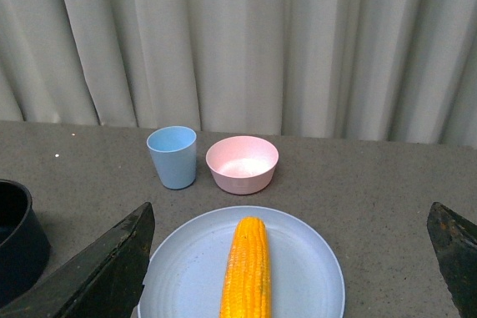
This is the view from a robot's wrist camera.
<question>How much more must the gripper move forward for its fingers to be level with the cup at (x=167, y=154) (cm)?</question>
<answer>Close to 34.5 centimetres.</answer>
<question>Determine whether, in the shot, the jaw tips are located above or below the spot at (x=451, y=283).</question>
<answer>The jaw tips appear above the spot at (x=451, y=283) in the shot.</answer>
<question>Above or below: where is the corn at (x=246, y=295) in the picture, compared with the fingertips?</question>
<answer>The corn at (x=246, y=295) appears below the fingertips in the picture.</answer>
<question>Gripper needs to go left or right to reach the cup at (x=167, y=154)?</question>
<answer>I'm going with left.</answer>
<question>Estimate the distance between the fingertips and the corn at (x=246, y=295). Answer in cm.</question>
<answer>About 26.4 centimetres straight-line.</answer>
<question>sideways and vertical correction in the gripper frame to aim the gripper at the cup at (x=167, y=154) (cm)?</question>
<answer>Shift 14.5 centimetres left and 20.7 centimetres down.</answer>
